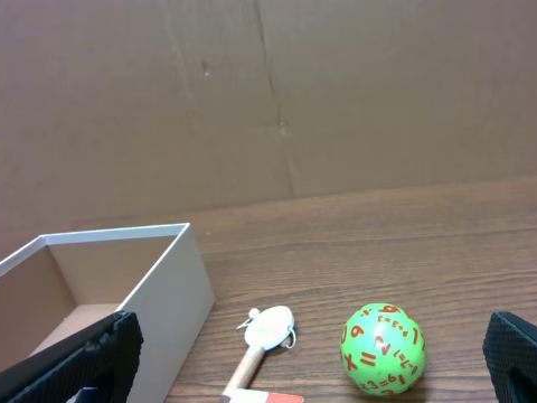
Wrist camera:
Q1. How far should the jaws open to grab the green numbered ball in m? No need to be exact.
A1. Approx. 0.06 m

